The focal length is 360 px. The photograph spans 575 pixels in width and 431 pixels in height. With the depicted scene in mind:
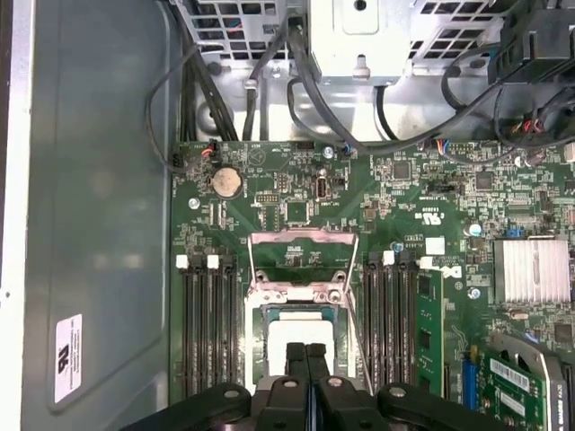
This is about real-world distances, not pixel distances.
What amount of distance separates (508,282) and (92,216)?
25.1 centimetres

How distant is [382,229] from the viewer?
24.9cm

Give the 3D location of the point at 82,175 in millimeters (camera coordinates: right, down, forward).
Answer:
(-82, -18, 144)

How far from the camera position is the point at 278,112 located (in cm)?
26.8

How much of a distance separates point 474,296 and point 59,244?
0.245 metres

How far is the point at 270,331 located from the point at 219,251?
65 mm

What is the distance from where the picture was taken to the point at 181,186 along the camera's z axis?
252 millimetres

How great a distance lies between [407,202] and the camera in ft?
0.818

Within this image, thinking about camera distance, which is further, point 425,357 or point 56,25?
point 425,357

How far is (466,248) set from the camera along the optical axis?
0.247m

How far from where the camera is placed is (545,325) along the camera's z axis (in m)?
0.243

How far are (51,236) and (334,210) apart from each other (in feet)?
0.568

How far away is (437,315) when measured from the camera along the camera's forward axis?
8.50 inches

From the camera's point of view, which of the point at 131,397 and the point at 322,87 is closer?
the point at 131,397

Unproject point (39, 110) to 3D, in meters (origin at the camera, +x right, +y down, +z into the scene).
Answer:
(-0.079, -0.035, 0.114)

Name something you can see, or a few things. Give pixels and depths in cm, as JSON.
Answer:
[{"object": "cpu", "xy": [286, 329], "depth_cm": 23.7}, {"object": "finned heatsink", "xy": [530, 269], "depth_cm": 23.7}]

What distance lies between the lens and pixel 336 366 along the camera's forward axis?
240 millimetres

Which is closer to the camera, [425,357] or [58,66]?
[58,66]
